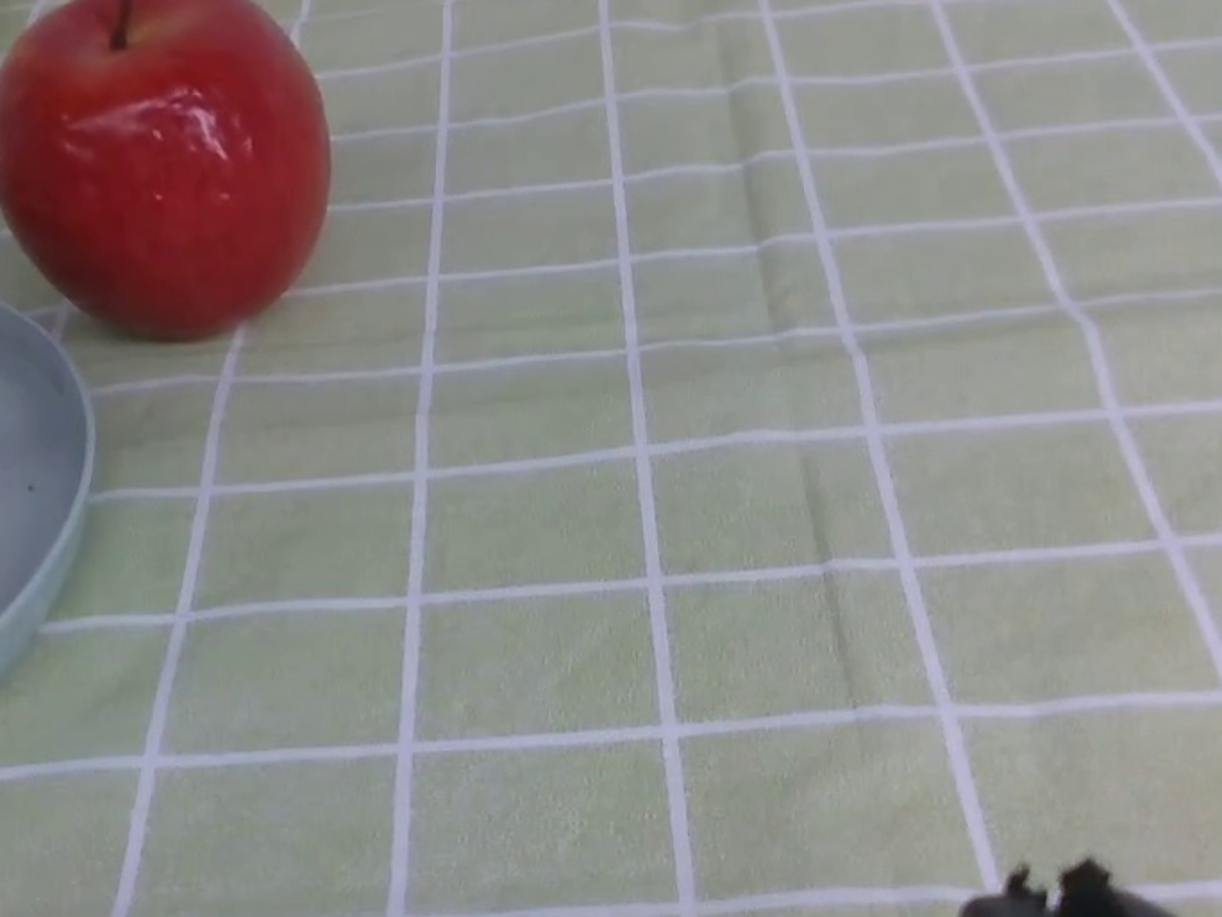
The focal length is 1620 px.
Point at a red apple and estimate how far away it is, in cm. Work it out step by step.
Pixel: (158, 122)
Edge pixels: (33, 262), (294, 44)
Span in pixels = sqrt((294 - 33)^2 + (262 - 44)^2) = 340 px
Physical span: about 7.8 cm
Depth = focal length * physical span / span in pixels = 1620 * 7.8 / 340 = 37.2 cm
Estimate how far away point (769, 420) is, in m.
0.344
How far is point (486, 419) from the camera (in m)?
0.359
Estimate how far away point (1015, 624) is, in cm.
29.2
